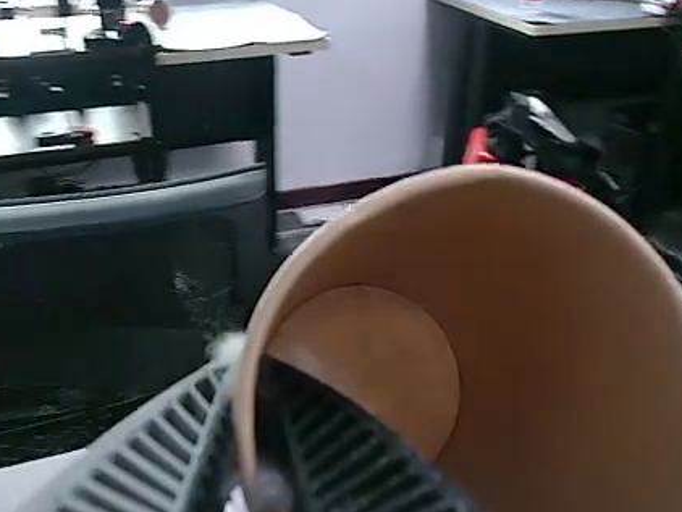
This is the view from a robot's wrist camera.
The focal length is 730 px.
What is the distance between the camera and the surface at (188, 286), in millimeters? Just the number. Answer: 547
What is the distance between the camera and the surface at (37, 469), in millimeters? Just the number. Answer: 493
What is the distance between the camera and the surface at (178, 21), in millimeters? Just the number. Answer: 1817
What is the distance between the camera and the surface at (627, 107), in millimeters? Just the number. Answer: 2449
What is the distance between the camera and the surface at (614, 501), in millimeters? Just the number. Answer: 145
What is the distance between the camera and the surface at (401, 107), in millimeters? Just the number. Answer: 2438
